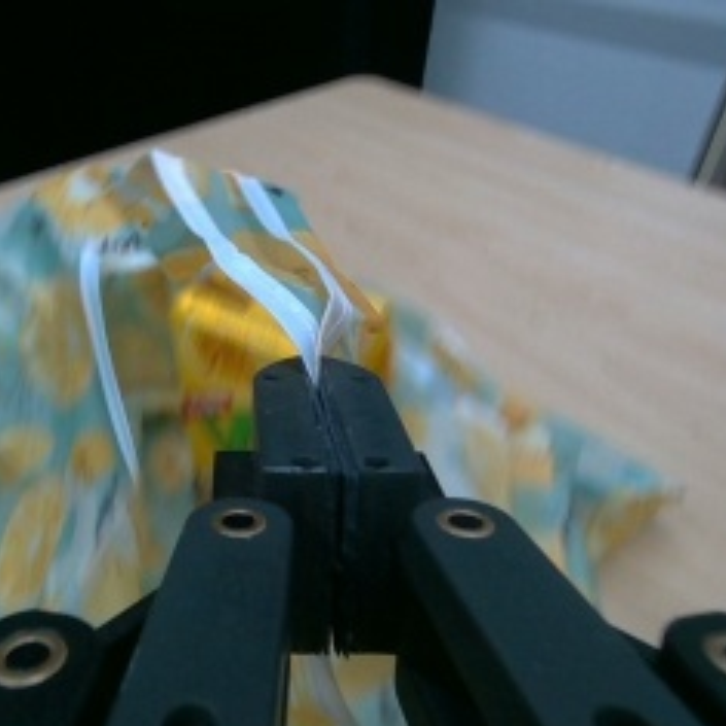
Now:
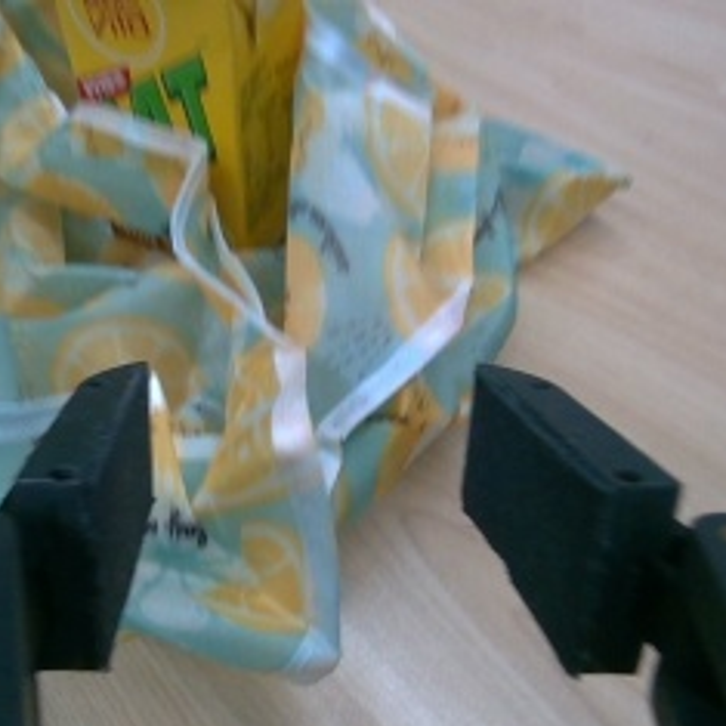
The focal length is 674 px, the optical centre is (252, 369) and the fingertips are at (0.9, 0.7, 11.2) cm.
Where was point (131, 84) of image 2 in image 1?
[234, 407]
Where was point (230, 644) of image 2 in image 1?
out of view
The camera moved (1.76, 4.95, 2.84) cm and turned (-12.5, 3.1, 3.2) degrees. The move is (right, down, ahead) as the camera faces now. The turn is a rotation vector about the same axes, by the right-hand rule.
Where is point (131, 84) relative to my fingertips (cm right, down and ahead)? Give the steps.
In image 1: (234, 407)
Lens distortion: small
Corrected for the turn = (234, 407) rotated by (12.5, -3.1, -3.2) degrees = (195, 261)
Shift in y = 261 − 84 = 177 px
Pixels from centre = 261 − 369 = -108 px
Depth = (focal length × move down − pixels from centre × move ahead) ÷ shift = (674 × 4.95 − (-108) × 2.84) ÷ 177 = (3336.3 − (-306.72)) ÷ 177 = 3643.02 ÷ 177 = 20.6 cm
Right of the camera = (x − centre x) × depth ÷ focal length = (131 − 252) × 20.6 ÷ 674 = -3.7 cm
Down from the camera = (y − centre y) × depth ÷ focal length = (84 − 369) × 20.6 ÷ 674 = -8.7 cm
From the fingertips = (right, down, depth) − fingertips = (-3.7, -8.7, 20.6) − (0.9, 0.7, 11.2) = (-4.6, -9.4, 9.4) cm
Between the fingers? no
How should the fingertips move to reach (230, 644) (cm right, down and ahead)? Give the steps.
In image 1: out of view, so can't triangulate
Estimated depth ≈ 14.5 cm
Right of the camera = (x − centre x) × depth ÷ focal length = (230 − 252) × 14.5 ÷ 674 = -0.5 cm
Down from the camera = (y − centre y) × depth ÷ focal length = (644 − 369) × 14.5 ÷ 674 = 5.9 cm
From the fingertips = (right, down, depth) − fingertips = (-0.5, 5.9, 14.5) − (0.9, 0.7, 11.2) = (-1.4, 5.2, 3.3) cm
Between the fingers? no
